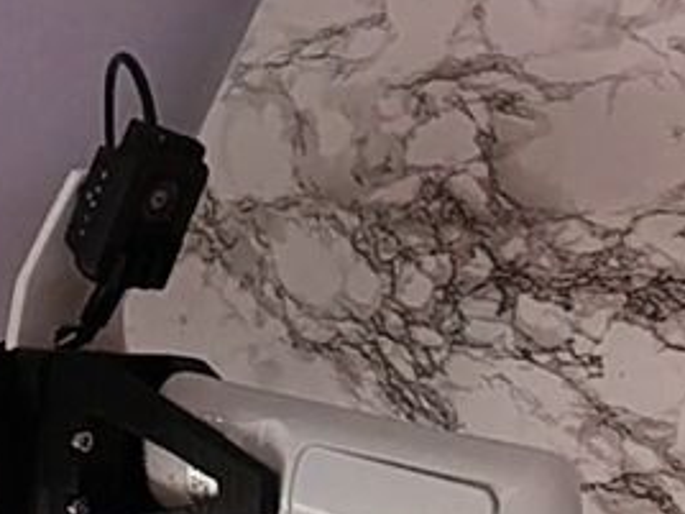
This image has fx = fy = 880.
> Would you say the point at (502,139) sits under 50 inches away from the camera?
yes
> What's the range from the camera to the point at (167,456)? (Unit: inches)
10 inches
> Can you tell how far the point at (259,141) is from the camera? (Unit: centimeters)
68 centimeters
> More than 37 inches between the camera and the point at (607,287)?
no
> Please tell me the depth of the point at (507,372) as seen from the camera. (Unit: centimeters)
47 centimeters
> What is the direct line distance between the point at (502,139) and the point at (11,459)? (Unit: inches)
14 inches
